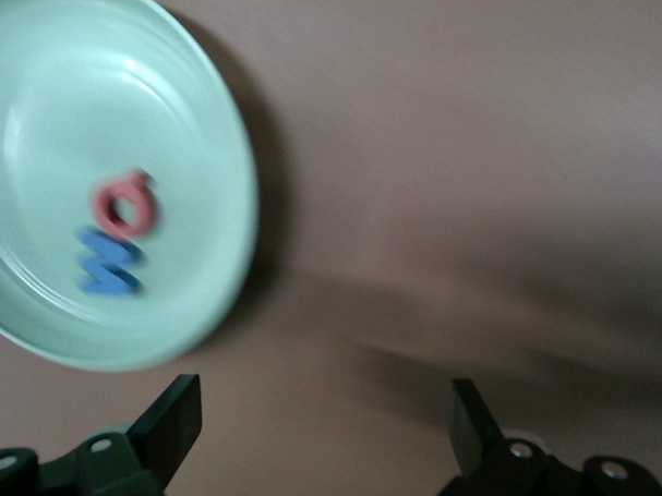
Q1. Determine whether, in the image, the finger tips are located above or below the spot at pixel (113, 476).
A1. above

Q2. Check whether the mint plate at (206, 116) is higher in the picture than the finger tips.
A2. yes

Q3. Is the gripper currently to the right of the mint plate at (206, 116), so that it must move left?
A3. yes

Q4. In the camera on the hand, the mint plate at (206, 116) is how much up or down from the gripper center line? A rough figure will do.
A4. up by 0.12m

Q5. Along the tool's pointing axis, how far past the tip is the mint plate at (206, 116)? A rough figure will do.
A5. ~0.05m

